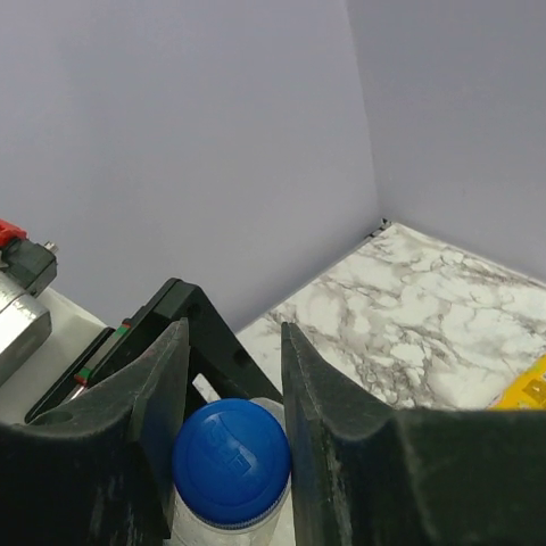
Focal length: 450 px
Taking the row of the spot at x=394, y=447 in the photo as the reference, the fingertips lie above it.
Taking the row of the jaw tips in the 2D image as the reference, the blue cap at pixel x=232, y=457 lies below it.
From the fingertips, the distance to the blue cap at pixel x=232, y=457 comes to 51 millimetres.
